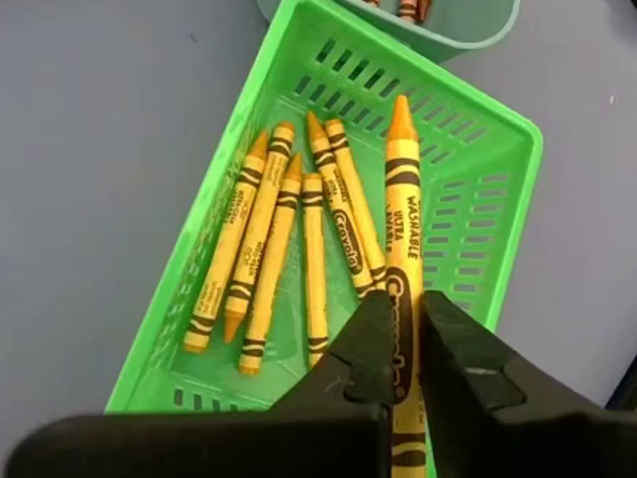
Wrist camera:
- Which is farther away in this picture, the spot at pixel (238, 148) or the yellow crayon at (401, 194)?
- Comparing how far the spot at pixel (238, 148) and the yellow crayon at (401, 194) are from the camera, the farther is the spot at pixel (238, 148).
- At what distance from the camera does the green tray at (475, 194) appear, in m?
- The depth of the green tray at (475, 194) is 0.204 metres.
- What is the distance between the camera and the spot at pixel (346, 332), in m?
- Judging by eye, the spot at pixel (346, 332) is 0.082 metres from the camera.
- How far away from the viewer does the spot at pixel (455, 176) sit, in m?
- Looking through the camera, the spot at pixel (455, 176) is about 0.219 metres away.
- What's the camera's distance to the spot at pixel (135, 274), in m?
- The image puts the spot at pixel (135, 274) at a depth of 0.188 metres.
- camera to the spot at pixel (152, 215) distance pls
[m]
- The range from the camera to the spot at pixel (152, 215) is 0.191 metres.
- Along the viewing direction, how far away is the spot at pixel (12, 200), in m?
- The distance from the camera to the spot at pixel (12, 200) is 0.178 metres.
